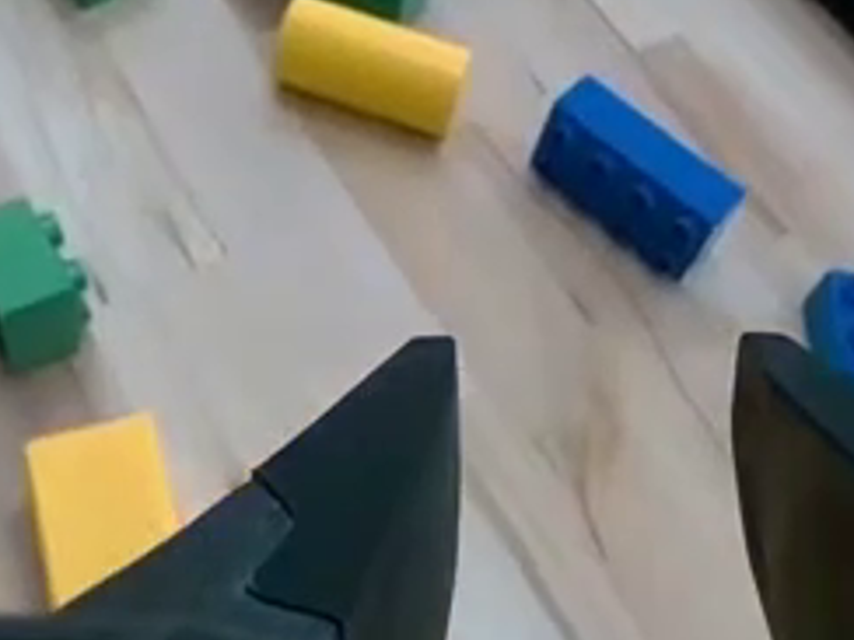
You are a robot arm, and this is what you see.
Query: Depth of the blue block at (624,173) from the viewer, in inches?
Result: 14 in.
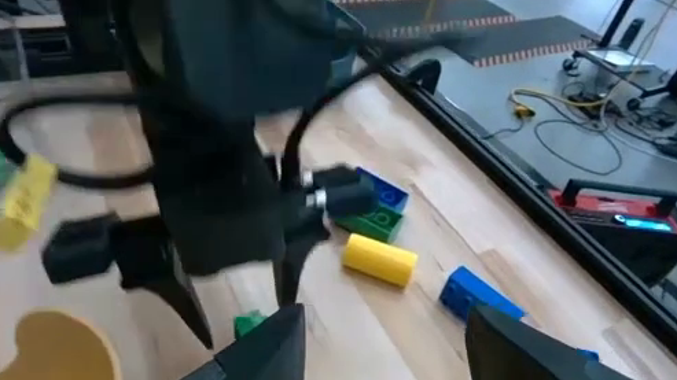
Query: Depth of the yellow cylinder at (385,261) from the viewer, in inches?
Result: 15 in.
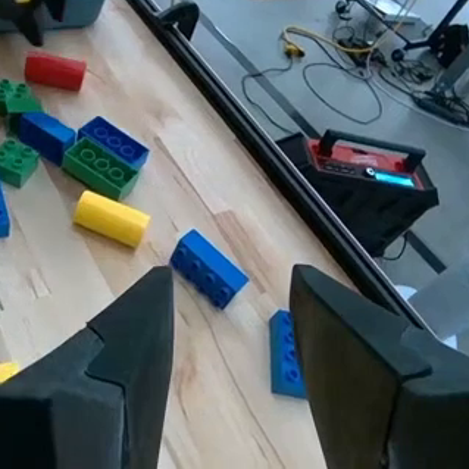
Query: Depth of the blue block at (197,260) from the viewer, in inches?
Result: 16 in.
